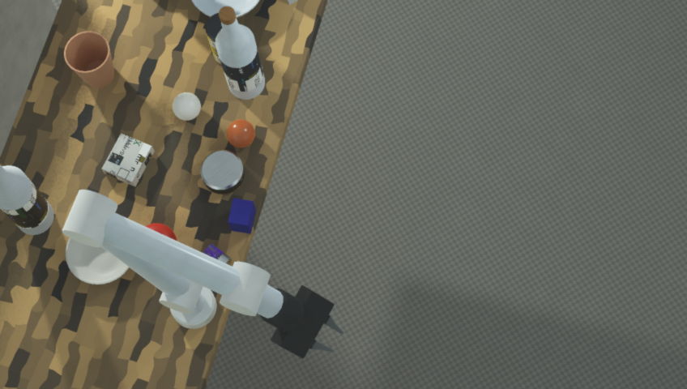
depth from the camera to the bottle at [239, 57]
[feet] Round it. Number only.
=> 8
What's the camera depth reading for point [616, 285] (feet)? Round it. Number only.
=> 11
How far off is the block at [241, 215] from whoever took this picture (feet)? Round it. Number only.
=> 8
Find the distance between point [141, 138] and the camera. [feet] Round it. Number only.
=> 8
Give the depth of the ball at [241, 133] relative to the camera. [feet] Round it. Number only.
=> 8
